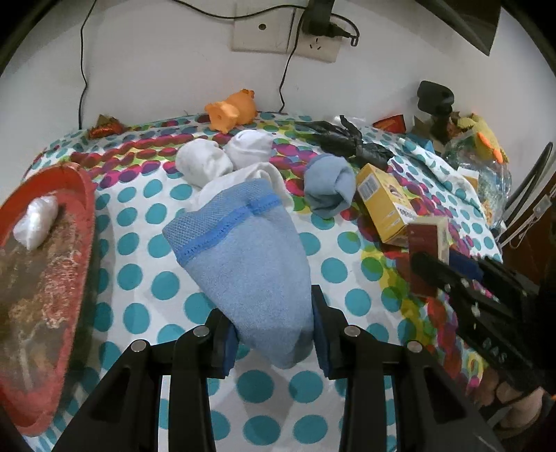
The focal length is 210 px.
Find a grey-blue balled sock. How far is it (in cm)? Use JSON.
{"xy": [328, 189], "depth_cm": 18.1}
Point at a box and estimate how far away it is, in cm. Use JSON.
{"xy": [429, 239], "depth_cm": 12.8}
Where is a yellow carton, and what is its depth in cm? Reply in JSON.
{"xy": [384, 201], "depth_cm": 18.5}
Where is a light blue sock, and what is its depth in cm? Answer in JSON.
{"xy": [243, 264], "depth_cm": 9.0}
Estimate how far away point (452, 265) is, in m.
0.14
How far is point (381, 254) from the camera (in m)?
0.19
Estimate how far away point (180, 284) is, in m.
0.15
